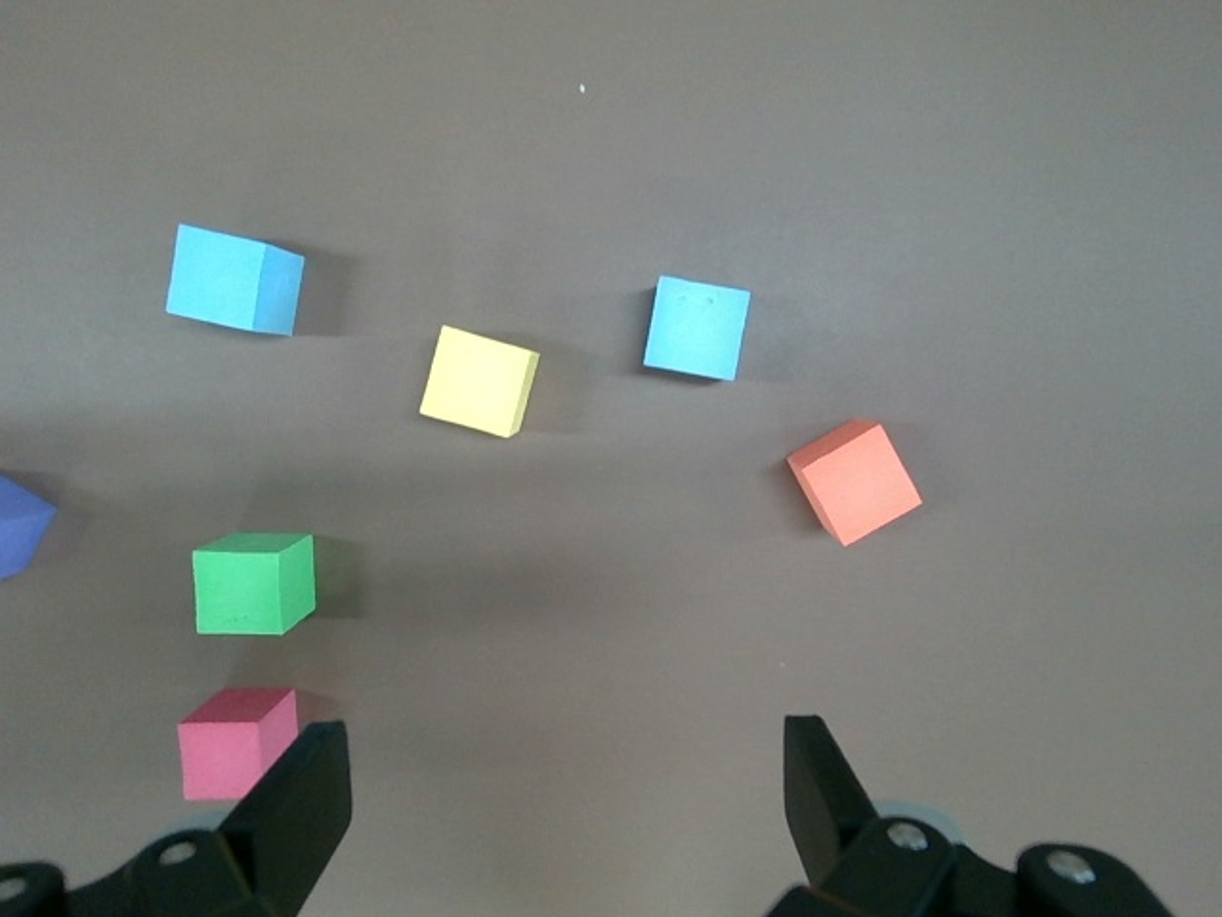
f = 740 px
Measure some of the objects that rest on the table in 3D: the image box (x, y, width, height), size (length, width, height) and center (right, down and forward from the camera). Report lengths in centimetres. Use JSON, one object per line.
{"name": "light blue cube", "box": [166, 225, 140, 111], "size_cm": [6.9, 5.8, 6.2], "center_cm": [-25.5, -12.1, 51.5]}
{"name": "green cube", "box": [193, 533, 124, 103], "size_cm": [6.6, 6.4, 6.2], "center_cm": [-25.5, 8.6, 54.1]}

